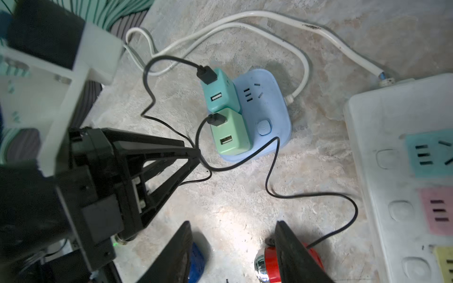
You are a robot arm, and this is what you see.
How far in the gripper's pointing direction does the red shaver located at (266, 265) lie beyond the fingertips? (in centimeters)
3.5cm
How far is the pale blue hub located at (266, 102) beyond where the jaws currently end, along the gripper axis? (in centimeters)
12.3cm
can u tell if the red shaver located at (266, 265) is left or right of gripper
right
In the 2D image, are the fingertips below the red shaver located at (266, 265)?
no
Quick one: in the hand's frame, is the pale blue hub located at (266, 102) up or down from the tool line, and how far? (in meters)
up: 0.041m
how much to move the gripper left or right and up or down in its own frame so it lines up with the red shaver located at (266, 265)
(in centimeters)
right: 3.9cm, then down: 10.2cm
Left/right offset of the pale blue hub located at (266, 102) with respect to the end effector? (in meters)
right: 0.042m
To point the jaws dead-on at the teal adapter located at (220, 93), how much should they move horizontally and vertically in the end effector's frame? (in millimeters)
left: 11mm, then up: 56mm
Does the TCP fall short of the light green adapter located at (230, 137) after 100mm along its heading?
no
